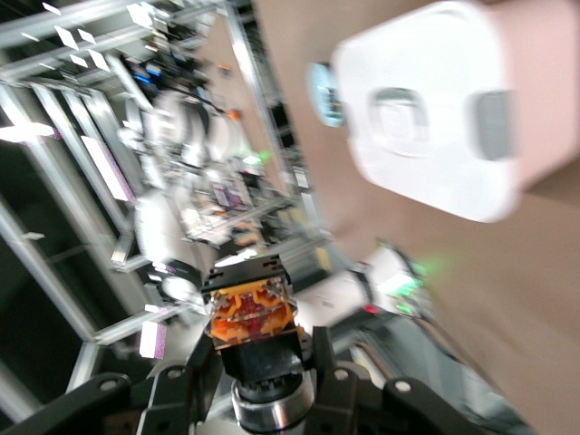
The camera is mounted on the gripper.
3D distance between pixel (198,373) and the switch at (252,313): 0.028 m
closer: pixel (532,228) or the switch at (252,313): The switch at (252,313)
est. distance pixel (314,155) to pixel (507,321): 0.916 m
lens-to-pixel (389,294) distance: 1.005 m
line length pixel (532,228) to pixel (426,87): 0.300 m
